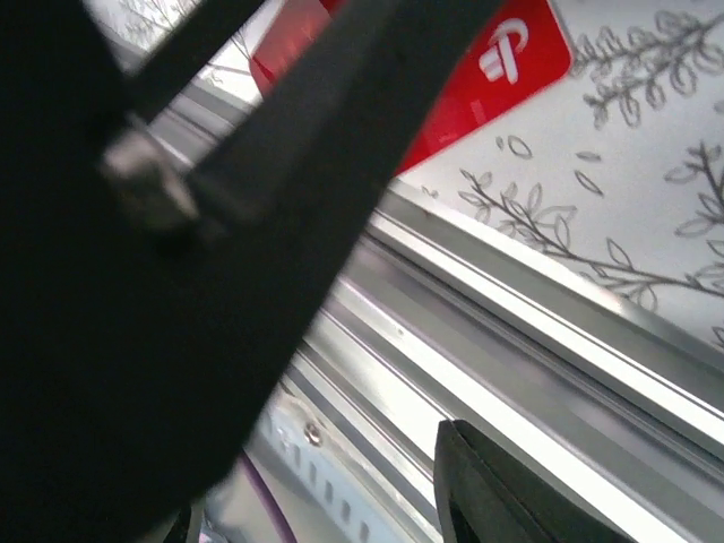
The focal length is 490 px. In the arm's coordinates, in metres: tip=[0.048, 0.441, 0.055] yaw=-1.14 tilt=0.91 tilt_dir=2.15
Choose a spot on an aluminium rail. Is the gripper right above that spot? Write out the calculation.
Aluminium rail: pixel (559, 386)
Going straight down, the gripper lands at: (475, 351)
Error right in the picture ~ 0.020 m
Error up in the picture ~ 0.001 m
Picture right, in the arm's axes = (cos(yaw), sin(yaw)) = (cos(-1.14), sin(-1.14)) = (0.418, -0.909)
Picture up, in the arm's axes = (-sin(yaw), cos(yaw)) = (0.909, 0.418)
Move = error right * picture right + error up * picture up = 0.020 * (0.418, -0.909) + 0.001 * (0.909, 0.418) = (0.009, -0.018) m
Goal = tip + move = (0.048, 0.441) + (0.009, -0.018) = (0.057, 0.423) m
Distance to move = sqrt(0.009**2 + (-0.018)**2) = 0.02012 m
Lined up (within 0.02 m)? 0.02012 >= 0.02, so no
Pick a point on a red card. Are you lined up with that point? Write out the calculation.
Red card: pixel (491, 79)
Going straight down, the gripper lands at: (475, 351)
Error right in the picture ~ -0.006 m (measured in the arm's xy plane; from this camera angle, the point appears right of the landing spot)
Error up in the picture ~ 0.061 m
Picture right, in the arm's axes = (cos(yaw), sin(yaw)) = (cos(-1.14), sin(-1.14)) = (0.418, -0.909)
Picture up, in the arm's axes = (-sin(yaw), cos(yaw)) = (0.909, 0.418)
Move = error right * picture right + error up * picture up = -0.006 * (0.418, -0.909) + 0.061 * (0.909, 0.418) = (0.053, 0.031) m
Goal = tip + move = (0.048, 0.441) + (0.053, 0.031) = (0.101, 0.472) m
Distance to move = sqrt(0.053**2 + 0.031**2) = 0.061 m
Lined up (within 0.02 m)? 0.061 >= 0.02, so no
